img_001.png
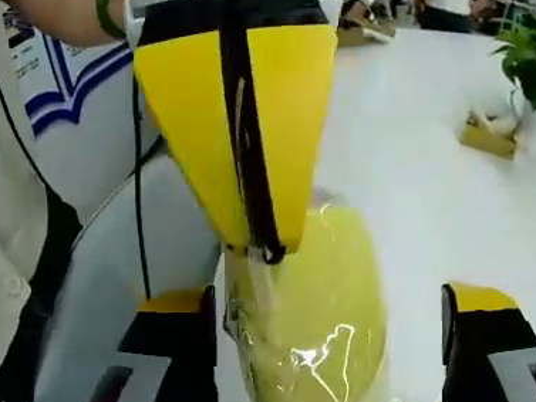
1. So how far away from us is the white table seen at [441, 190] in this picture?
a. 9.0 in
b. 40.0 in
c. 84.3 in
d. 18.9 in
d
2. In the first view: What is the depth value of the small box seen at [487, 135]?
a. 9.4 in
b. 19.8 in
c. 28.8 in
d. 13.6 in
b
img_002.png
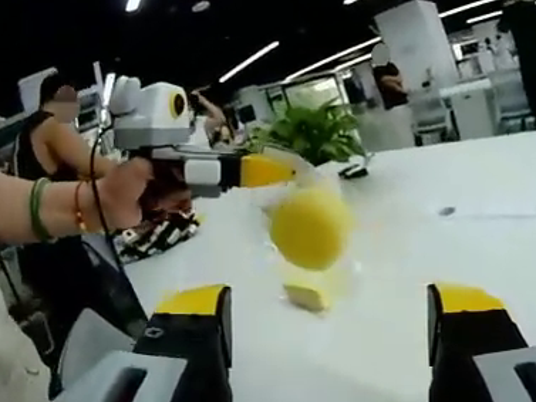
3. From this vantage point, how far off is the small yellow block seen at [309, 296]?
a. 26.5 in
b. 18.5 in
b
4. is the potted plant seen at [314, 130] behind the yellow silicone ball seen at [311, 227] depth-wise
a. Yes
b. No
a
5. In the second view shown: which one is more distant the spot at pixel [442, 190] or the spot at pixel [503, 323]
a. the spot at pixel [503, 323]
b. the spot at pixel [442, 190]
b
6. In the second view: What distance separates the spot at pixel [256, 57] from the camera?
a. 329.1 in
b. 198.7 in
b
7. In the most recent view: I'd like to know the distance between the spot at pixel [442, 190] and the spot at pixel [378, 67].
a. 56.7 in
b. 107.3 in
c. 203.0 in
b
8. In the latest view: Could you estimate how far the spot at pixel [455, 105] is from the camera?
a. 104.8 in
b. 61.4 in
a
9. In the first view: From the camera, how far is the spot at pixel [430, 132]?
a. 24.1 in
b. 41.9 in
a
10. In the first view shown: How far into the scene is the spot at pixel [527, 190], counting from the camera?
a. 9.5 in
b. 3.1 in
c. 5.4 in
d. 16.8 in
d
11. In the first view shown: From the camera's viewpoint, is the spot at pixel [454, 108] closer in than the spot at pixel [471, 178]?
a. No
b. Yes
a
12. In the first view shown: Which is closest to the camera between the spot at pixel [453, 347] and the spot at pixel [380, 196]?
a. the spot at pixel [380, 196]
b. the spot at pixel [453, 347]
b
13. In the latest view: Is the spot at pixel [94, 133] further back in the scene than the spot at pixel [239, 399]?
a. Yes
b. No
a
